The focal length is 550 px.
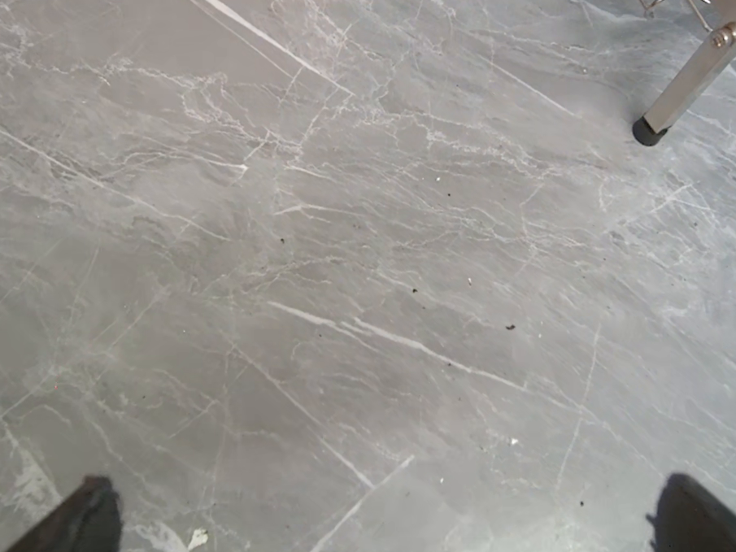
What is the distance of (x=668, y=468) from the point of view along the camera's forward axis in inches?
10.00

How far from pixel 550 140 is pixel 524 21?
0.253 ft

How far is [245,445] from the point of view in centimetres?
24.6

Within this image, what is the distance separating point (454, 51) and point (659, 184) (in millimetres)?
134

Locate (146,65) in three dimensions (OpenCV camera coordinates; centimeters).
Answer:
(-11.8, -10.6, 28.6)

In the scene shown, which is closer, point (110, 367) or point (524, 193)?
point (110, 367)

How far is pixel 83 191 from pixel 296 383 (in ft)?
0.44

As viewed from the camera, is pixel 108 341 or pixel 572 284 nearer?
pixel 108 341

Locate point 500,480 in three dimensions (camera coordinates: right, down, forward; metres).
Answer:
(0.058, 0.081, 0.248)

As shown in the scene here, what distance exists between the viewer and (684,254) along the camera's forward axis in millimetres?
281

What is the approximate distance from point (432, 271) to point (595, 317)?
0.274ft

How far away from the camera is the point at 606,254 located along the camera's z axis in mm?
278

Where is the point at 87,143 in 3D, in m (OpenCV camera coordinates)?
(-0.139, -0.063, 0.273)

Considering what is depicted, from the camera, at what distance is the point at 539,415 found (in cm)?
25.6

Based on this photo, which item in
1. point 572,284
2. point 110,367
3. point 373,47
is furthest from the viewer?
point 373,47

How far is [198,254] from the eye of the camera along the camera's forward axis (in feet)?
0.86

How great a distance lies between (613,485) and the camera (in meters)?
0.25

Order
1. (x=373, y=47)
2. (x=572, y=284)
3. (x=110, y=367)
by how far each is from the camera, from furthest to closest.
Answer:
(x=373, y=47) → (x=572, y=284) → (x=110, y=367)

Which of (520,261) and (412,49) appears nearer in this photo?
(520,261)

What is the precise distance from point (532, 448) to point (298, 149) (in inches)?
6.89

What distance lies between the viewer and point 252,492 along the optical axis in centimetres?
24.2

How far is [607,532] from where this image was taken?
0.25 m

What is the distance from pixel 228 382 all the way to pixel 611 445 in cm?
17.4
